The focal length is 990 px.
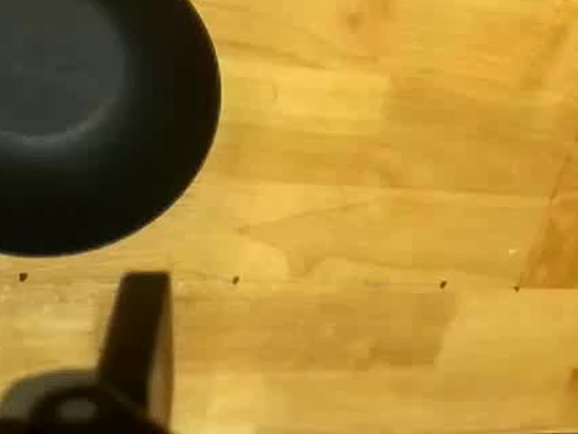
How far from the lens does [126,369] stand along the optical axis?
12.5cm

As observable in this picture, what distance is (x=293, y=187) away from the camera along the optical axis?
605mm

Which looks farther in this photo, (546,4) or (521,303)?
(521,303)

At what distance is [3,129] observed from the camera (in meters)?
0.53

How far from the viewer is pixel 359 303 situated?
660mm

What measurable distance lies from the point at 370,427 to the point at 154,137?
28.8cm

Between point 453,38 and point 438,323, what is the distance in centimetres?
20.3

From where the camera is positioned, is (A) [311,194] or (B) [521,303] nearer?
(A) [311,194]

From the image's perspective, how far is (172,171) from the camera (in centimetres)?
54.4

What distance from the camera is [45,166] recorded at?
0.55m

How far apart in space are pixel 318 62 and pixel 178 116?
89 millimetres

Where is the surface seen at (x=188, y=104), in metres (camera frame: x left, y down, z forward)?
(0.054, -0.060, 0.535)

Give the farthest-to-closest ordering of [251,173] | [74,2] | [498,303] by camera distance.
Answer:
[498,303] → [251,173] → [74,2]

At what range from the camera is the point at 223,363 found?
64.8cm

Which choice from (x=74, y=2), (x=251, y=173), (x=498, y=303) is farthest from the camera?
(x=498, y=303)

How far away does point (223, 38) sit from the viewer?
550 mm

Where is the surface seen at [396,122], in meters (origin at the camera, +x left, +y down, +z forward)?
(-0.065, -0.057, 0.606)

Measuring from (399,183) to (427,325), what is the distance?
0.379 feet

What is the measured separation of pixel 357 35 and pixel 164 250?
17.0 centimetres

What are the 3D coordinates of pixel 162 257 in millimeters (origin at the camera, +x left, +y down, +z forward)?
(77, 25, 600)

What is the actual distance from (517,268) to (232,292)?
20.3cm

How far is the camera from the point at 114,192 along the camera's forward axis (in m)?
0.55
